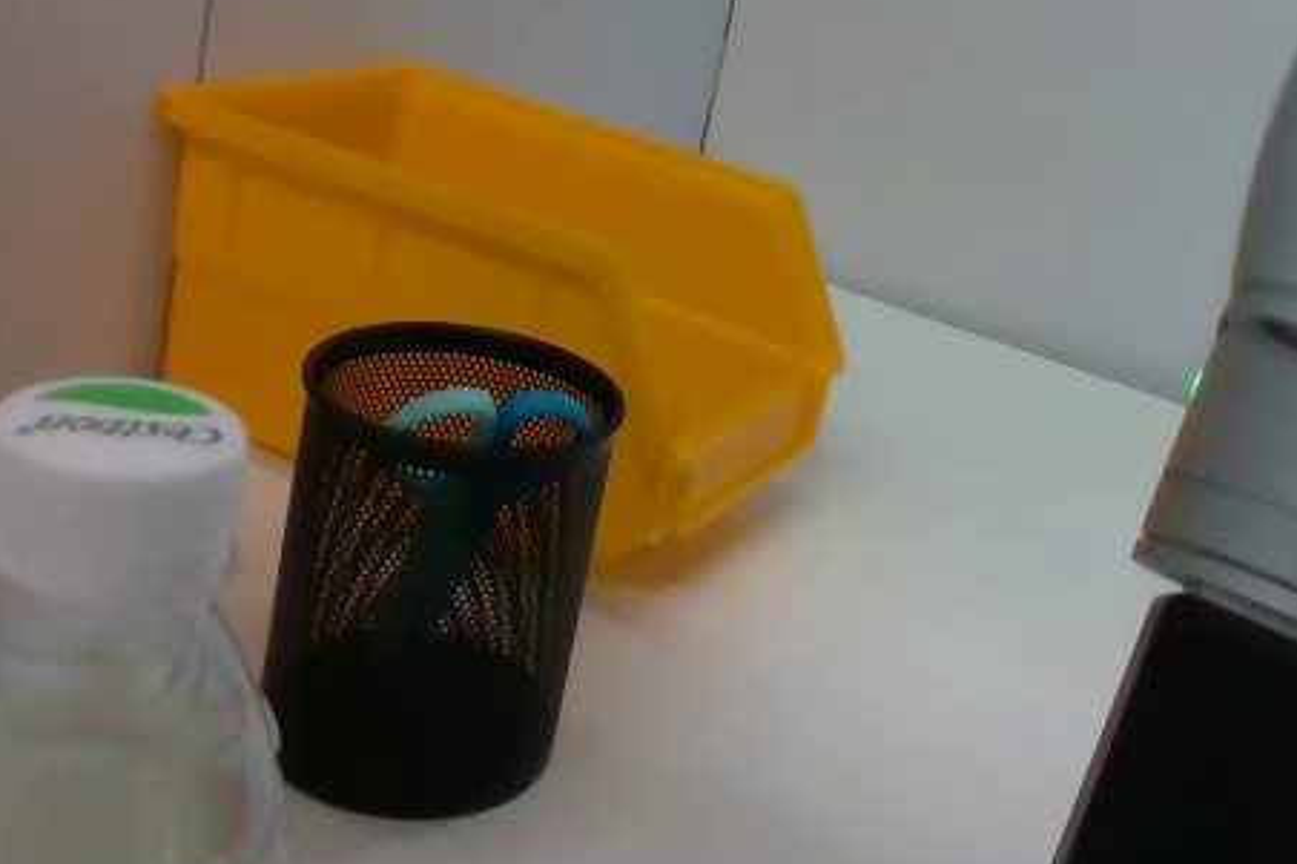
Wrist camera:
Operator: Does the black pen holder surpass 20 cm in width? Return a boolean.
Robot: False
Operator: The black pen holder at x=426, y=621 and the bin at x=492, y=265: distance (centimetres)?
Robot: 15.0
Operator: From the camera, how far is the bin (centimetres)?
Robot: 55.9
